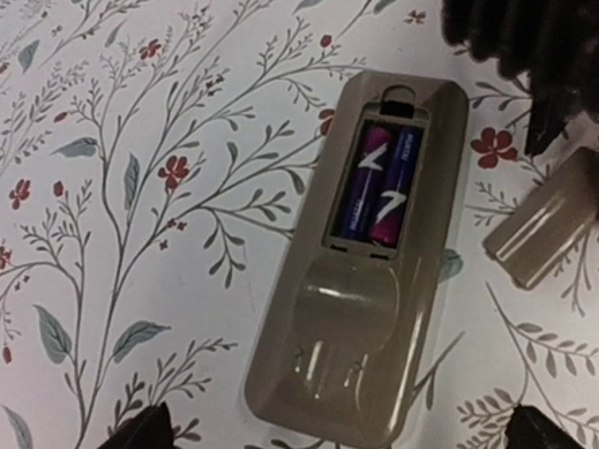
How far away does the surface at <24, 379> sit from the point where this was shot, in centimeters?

Somewhere near 16.9 cm.

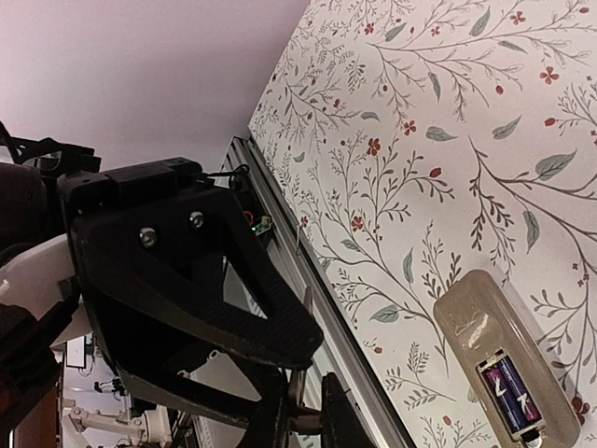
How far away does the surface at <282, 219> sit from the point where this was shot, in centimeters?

Somewhere near 43.2 cm.

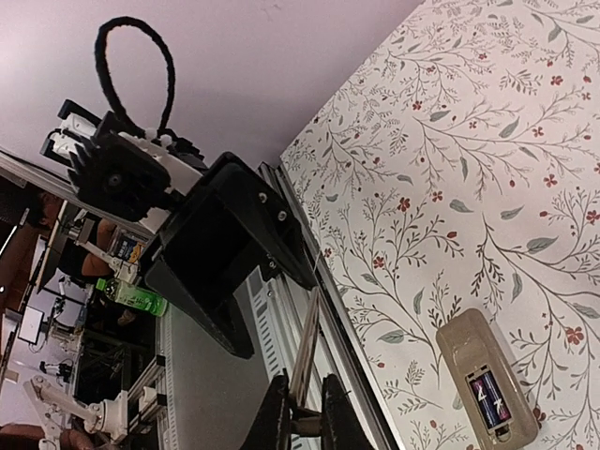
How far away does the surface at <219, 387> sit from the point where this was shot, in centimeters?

Somewhere near 50.0 cm.

